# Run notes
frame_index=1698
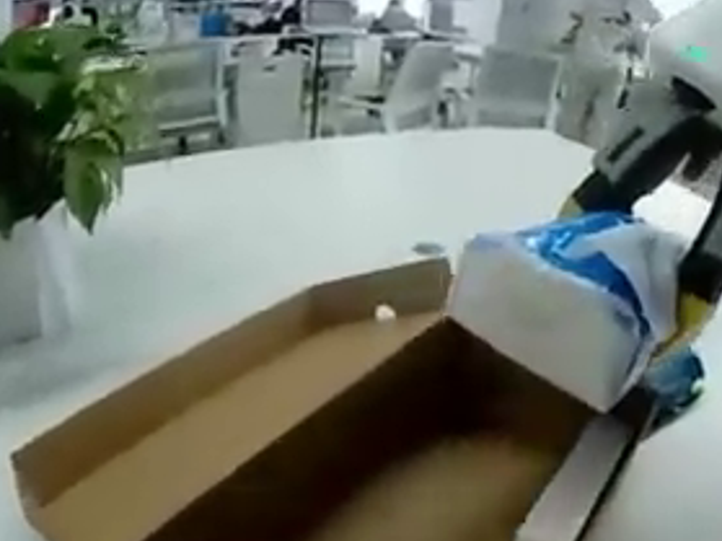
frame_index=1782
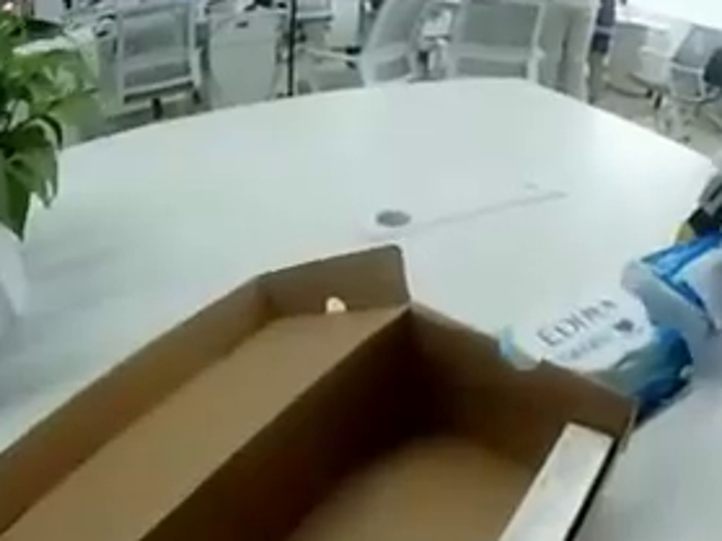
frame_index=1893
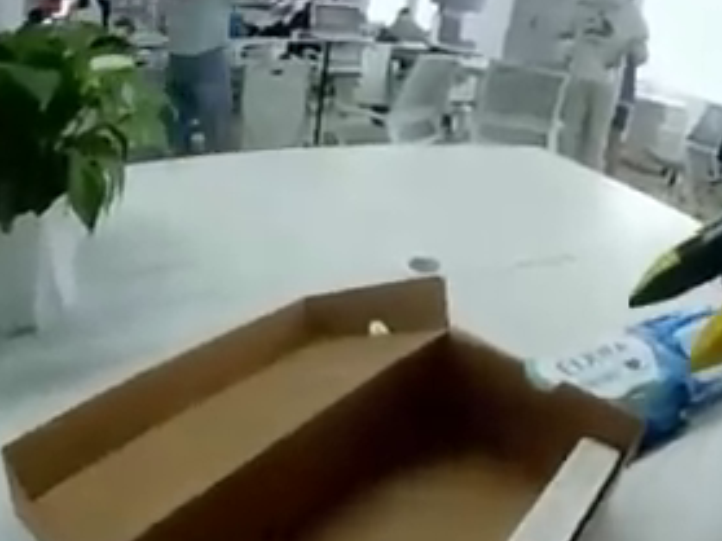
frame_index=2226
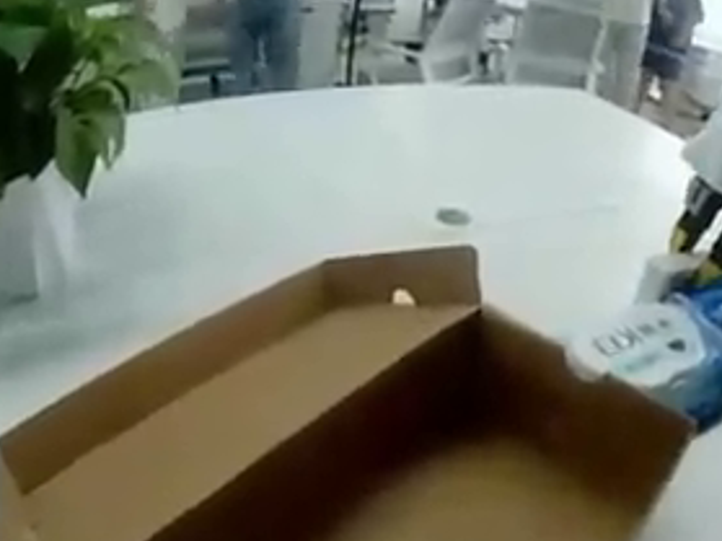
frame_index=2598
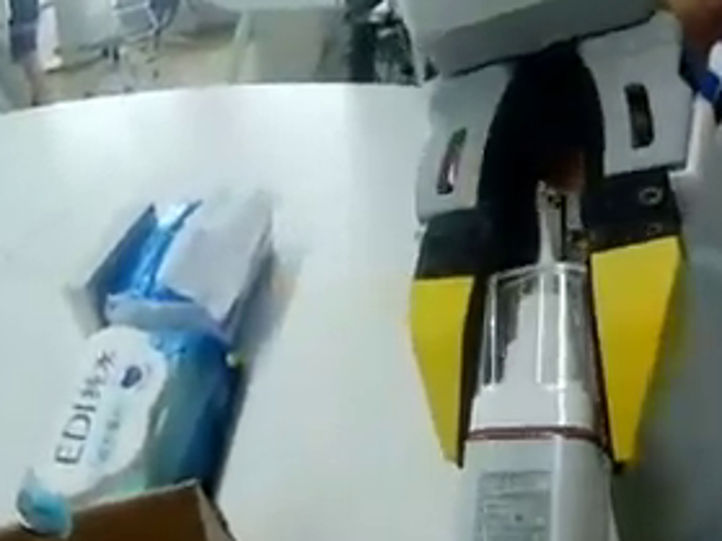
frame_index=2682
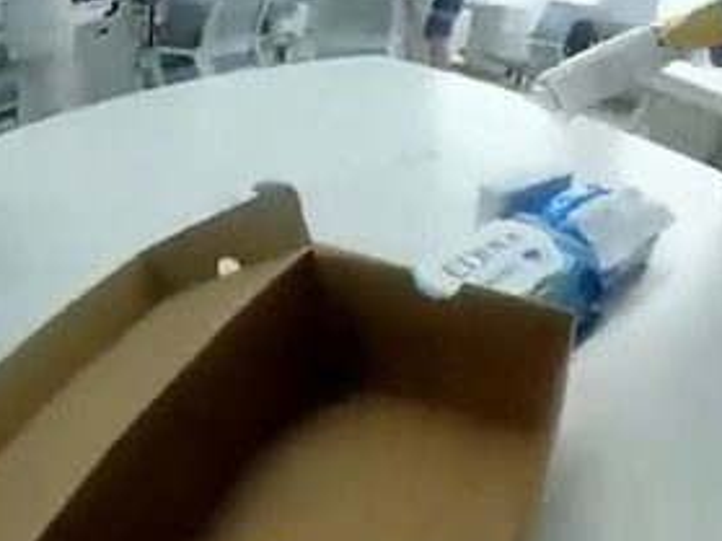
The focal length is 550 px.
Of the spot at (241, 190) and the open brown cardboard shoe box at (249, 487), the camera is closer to the open brown cardboard shoe box at (249, 487).
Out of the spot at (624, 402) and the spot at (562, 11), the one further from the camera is the spot at (562, 11).
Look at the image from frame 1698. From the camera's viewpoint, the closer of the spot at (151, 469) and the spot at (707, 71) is the spot at (707, 71).
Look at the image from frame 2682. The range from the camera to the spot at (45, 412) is 27.7 centimetres.
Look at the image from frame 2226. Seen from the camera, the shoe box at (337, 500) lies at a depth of 30.0 centimetres.
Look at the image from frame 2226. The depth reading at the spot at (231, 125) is 89.2 centimetres.
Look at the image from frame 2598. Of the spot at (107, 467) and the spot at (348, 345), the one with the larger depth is the spot at (348, 345).
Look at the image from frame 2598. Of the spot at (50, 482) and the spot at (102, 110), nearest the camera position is the spot at (50, 482).
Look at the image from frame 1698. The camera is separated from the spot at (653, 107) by 24.8 centimetres.
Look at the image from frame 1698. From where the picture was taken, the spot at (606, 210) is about 27.6 centimetres away.
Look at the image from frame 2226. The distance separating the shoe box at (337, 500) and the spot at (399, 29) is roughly 440.5 centimetres.
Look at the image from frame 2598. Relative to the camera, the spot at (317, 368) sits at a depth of 37.6 centimetres.
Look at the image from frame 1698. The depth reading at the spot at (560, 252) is 22.8 centimetres.
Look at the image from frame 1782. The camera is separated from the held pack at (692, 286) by 36.8 centimetres.
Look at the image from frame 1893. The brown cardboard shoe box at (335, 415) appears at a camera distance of 31.1 centimetres.
